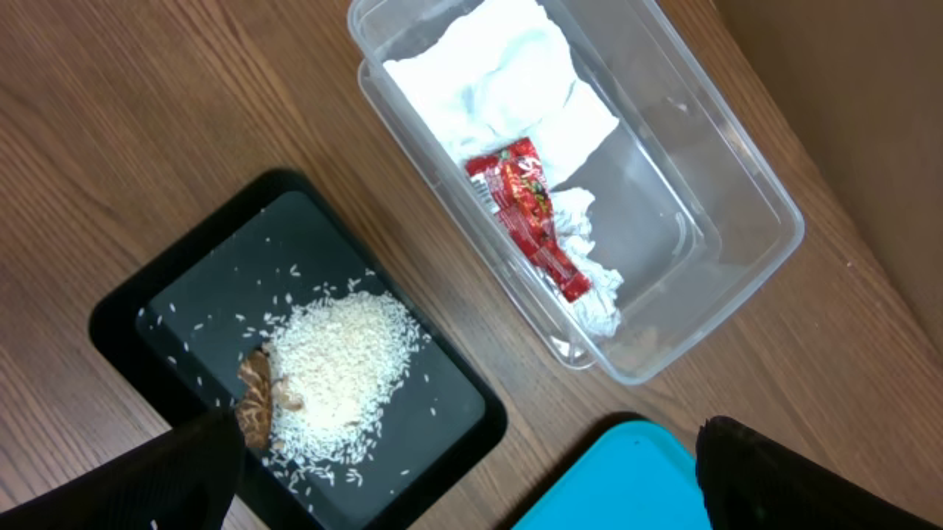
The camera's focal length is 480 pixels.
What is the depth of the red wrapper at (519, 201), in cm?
37.9
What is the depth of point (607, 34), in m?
0.40
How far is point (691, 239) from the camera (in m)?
0.44
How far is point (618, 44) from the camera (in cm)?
39.2
